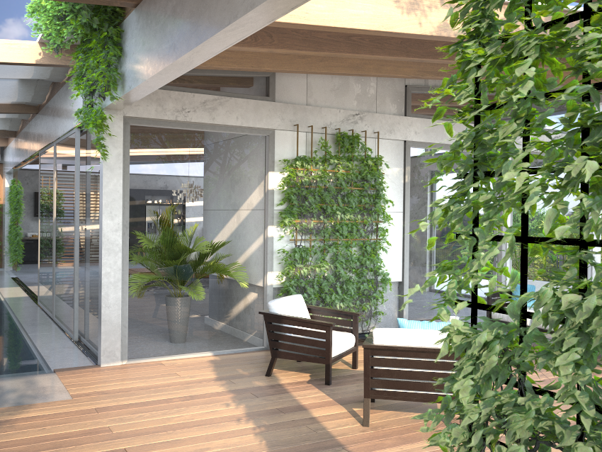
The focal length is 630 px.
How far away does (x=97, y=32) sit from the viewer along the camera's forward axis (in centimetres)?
614

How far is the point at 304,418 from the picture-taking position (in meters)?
5.02

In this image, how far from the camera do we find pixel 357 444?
4473 mm

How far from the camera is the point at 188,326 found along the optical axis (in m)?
7.09

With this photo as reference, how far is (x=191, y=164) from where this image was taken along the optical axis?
7.07 meters

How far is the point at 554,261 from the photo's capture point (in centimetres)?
1011

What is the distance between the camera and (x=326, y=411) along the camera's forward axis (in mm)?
5193

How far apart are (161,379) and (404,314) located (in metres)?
3.71

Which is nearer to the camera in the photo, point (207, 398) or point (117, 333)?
point (207, 398)

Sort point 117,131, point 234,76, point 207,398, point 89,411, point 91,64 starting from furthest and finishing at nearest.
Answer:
1. point 234,76
2. point 117,131
3. point 91,64
4. point 207,398
5. point 89,411

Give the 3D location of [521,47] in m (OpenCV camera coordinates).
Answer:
(0.64, -0.52, 1.83)

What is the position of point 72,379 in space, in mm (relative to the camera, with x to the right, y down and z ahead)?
(-2215, 1487, 6051)

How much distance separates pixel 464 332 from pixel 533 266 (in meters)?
8.33

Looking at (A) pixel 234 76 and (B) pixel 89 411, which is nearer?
(B) pixel 89 411

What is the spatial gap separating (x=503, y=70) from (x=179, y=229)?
5425 mm

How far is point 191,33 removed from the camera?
13.7 ft

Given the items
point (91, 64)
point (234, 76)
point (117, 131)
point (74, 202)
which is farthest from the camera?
point (74, 202)

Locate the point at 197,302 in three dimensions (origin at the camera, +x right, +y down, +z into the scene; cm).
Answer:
(-118, 88, 714)

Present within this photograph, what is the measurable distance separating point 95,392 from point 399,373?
2746 millimetres

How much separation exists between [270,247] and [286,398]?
2.37 metres

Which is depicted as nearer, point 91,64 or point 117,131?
point 91,64

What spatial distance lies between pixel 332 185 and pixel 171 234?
7.20 feet

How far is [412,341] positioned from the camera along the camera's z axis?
4.75 meters
